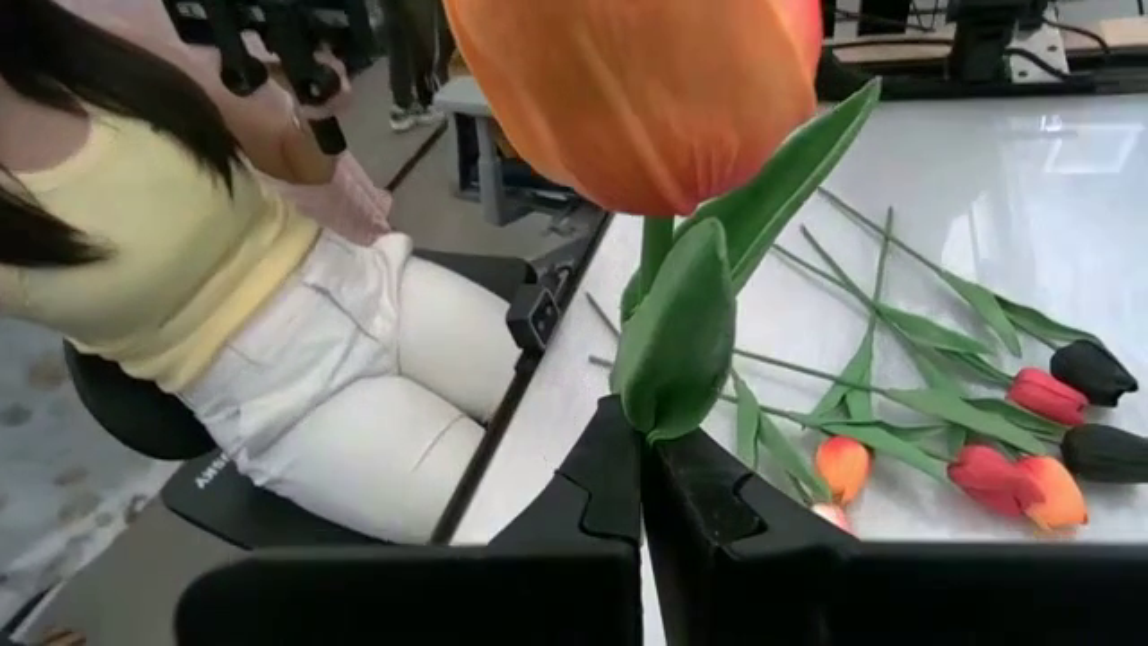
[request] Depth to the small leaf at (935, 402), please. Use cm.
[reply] 40.4 cm
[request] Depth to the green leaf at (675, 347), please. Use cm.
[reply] 9.0 cm
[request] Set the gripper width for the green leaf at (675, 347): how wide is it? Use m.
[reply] 0.017 m
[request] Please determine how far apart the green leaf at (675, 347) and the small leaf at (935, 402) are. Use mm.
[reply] 395 mm
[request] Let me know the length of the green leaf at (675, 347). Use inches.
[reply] 1.3 in
